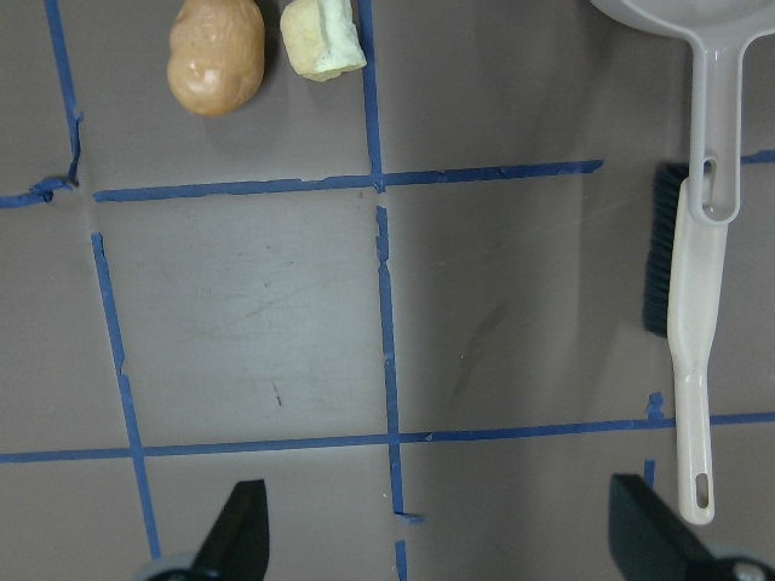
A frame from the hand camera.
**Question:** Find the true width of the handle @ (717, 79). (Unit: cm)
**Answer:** That'd be about 3.2 cm.

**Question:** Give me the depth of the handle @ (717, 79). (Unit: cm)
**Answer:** The camera is 37.7 cm from the handle @ (717, 79).

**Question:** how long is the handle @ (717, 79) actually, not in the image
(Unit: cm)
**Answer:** My estimate is 11.8 cm.

